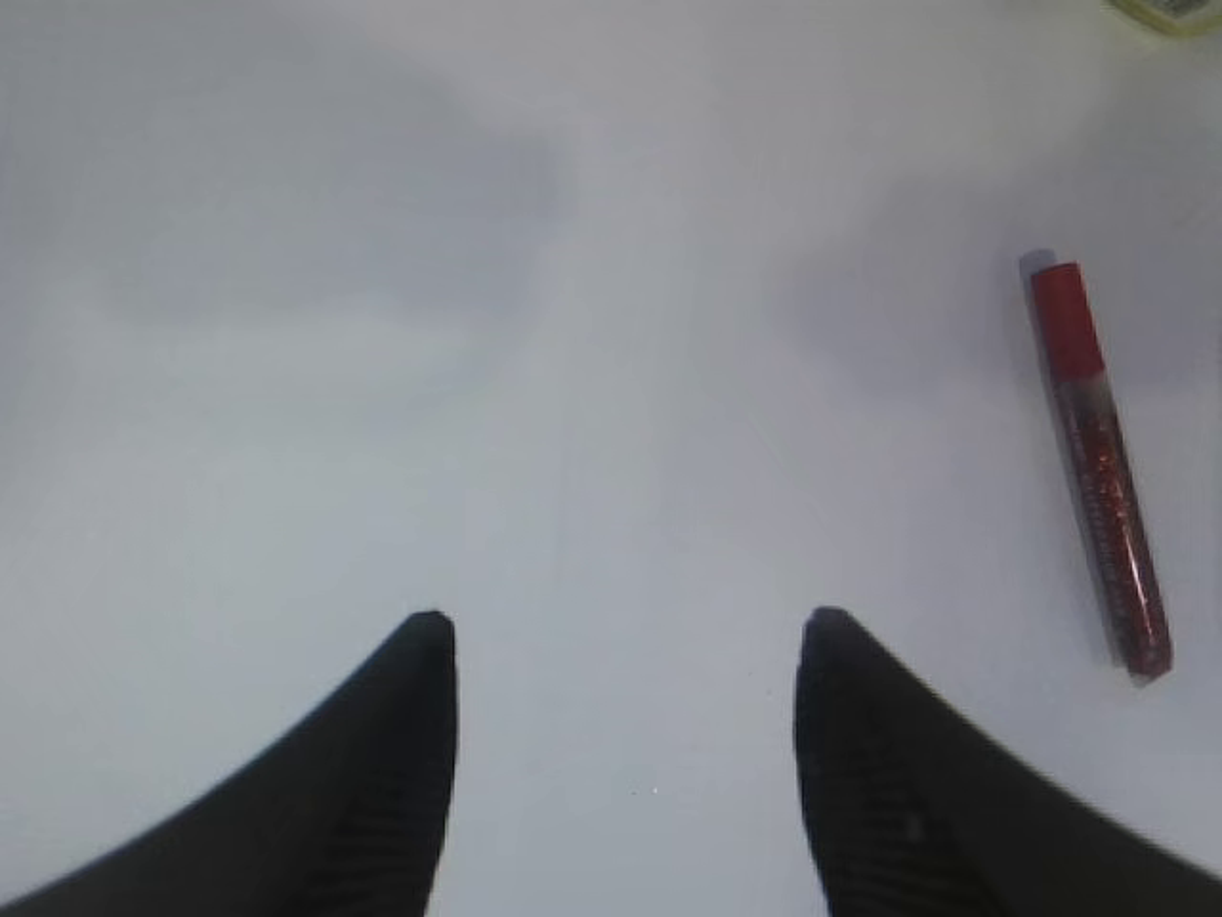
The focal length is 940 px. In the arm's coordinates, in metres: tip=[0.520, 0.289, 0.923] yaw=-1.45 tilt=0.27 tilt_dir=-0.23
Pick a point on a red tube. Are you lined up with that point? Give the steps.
Red tube: at (1058, 291)
Going straight down, the gripper lands at: (570, 477)
Error right in the image ~ 0.138 m
Error up in the image ~ 0.055 m
Image right, in the arm's axes = (cos(yaw), sin(yaw)) = (cos(-1.45), sin(-1.45)) = (0.121, -0.993)
Image up, in the arm's axes = (-sin(yaw), cos(yaw)) = (0.993, 0.121)
Move = error right * image right + error up * image up = 0.138 * (0.121, -0.993) + 0.055 * (0.993, 0.121) = (0.071, -0.130) m
Target = tip + move = (0.520, 0.289) + (0.071, -0.130) = (0.591, 0.159) m
Distance to move = sqrt(0.071**2 + (-0.130)**2) = 0.148 m
Lined up (within 0.02 m)? 0.148 >= 0.02, so no
